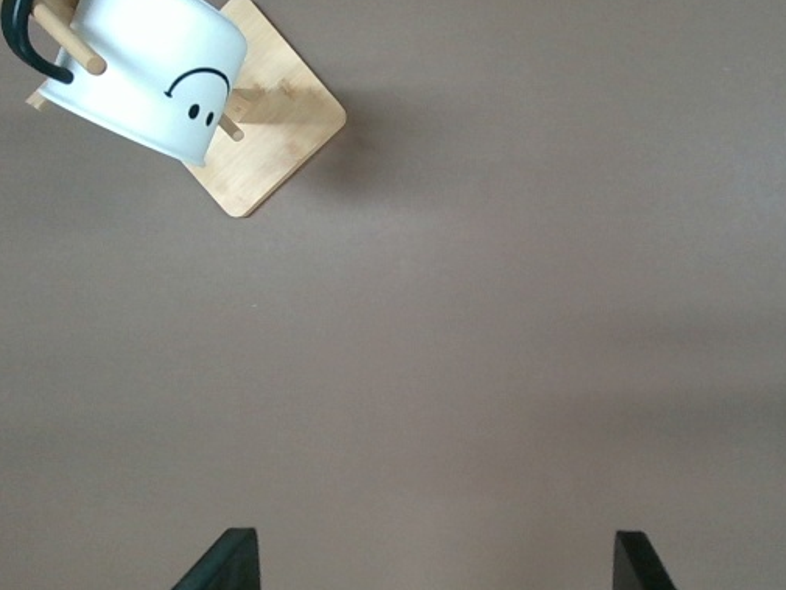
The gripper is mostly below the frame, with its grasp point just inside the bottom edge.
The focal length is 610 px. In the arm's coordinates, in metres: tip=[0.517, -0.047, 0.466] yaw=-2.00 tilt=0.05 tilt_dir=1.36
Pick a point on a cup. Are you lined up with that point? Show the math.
Cup: pixel (170, 49)
Going straight down, the gripper lands at: (485, 350)
Offset right in the image ≈ -0.163 m
Offset up in the image ≈ 0.205 m
Image right, in the arm's axes = (cos(yaw), sin(yaw)) = (cos(-2.00), sin(-2.00)) = (-0.416, -0.909)
Image up, in the arm's axes = (-sin(yaw), cos(yaw)) = (0.909, -0.416)
Move = offset right × image right + offset up × image up = -0.163 × (-0.416, -0.909) + 0.205 × (0.909, -0.416) = (0.254, 0.063) m
Target = tip + move = (0.517, -0.047) + (0.254, 0.063) = (0.771, 0.016) m
Distance to move = √(0.254² + 0.063²) = 0.262 m
Lined up (within 0.02 m)? 0.262 ≥ 0.02, so no
